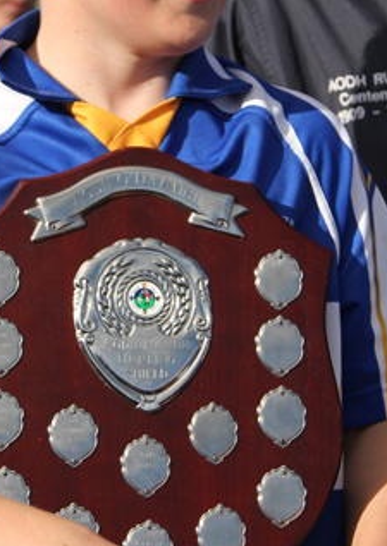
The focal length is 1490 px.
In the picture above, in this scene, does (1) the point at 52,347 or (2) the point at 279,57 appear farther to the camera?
(2) the point at 279,57

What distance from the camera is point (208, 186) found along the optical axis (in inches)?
69.1

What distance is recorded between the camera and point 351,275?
1895mm

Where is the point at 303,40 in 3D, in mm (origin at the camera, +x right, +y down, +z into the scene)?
(191, -406, 2593)

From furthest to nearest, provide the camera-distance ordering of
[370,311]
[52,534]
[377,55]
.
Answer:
[377,55], [370,311], [52,534]

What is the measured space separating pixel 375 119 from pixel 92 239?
0.93 metres

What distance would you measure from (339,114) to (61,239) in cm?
97

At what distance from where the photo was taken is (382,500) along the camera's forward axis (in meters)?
1.81

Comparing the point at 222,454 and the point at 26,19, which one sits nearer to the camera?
the point at 222,454

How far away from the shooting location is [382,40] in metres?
2.54

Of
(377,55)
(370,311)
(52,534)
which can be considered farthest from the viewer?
(377,55)

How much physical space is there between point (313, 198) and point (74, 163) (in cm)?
30

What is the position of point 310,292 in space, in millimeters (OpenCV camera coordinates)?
(138, 23, 1773)

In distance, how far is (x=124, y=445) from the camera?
5.58 ft

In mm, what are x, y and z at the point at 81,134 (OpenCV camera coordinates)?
(-140, -174, 1860)

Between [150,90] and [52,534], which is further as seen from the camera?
[150,90]

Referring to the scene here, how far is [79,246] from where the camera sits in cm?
171

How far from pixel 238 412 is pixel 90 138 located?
1.31 feet

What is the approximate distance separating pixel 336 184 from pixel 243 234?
0.22 meters

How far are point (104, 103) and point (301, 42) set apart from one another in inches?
29.6

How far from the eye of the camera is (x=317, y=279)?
1.78m

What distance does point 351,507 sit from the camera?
186 centimetres

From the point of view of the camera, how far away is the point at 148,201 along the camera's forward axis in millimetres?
1736
